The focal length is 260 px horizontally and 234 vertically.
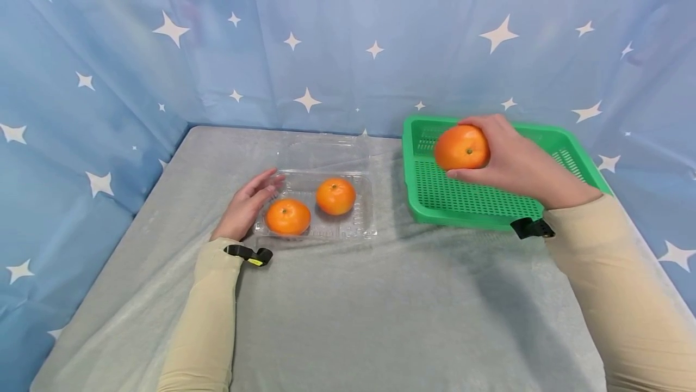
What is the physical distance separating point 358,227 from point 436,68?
374 millimetres

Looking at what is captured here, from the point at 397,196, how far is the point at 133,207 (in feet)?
1.74

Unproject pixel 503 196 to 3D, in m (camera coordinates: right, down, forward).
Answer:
(0.292, 0.001, 0.460)

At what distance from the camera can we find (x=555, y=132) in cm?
52.4

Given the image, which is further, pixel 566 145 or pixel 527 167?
pixel 566 145

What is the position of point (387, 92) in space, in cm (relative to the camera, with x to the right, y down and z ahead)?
(10.1, -24.6, 54.9)

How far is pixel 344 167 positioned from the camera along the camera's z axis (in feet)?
1.88

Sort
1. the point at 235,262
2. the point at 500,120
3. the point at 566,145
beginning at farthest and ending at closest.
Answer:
the point at 566,145
the point at 235,262
the point at 500,120

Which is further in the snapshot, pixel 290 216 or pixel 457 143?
pixel 290 216

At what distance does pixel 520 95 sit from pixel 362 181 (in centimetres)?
38.3

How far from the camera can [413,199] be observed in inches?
16.49

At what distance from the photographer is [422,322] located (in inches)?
15.98

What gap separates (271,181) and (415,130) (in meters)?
0.32

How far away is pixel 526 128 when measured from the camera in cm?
55.2

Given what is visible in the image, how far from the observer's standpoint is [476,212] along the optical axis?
1.435ft

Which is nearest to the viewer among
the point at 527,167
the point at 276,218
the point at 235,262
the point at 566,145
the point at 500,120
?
the point at 527,167

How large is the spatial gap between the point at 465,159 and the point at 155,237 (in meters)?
0.54

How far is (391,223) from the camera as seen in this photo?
0.51m

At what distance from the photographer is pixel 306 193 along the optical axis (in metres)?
0.54

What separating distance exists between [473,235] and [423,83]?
0.35 meters

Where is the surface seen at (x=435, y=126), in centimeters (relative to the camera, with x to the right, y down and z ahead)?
(19.9, -16.2, 54.0)

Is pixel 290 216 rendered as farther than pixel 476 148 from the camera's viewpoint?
Yes

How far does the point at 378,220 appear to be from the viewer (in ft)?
1.66
